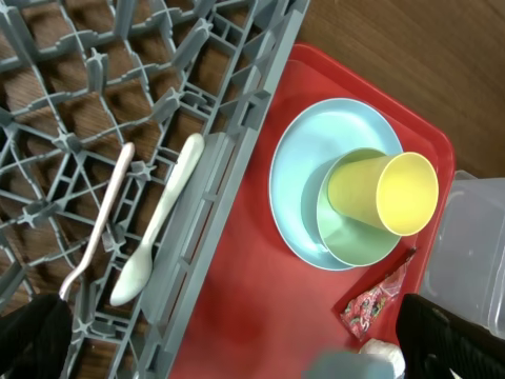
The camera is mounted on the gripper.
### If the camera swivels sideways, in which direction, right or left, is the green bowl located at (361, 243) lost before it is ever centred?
left

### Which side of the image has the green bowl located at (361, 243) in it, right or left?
right

